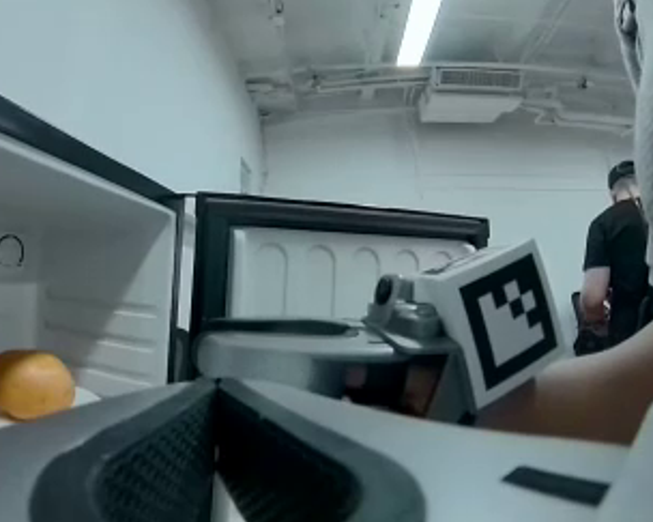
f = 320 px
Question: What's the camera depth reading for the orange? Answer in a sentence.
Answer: The distance between the lens and the orange is 0.20 m.

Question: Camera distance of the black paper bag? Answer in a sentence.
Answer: There isn't a black paper bag in this view.

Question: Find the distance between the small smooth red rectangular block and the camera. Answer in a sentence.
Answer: I don't see the small smooth red rectangular block anywhere in the frame.

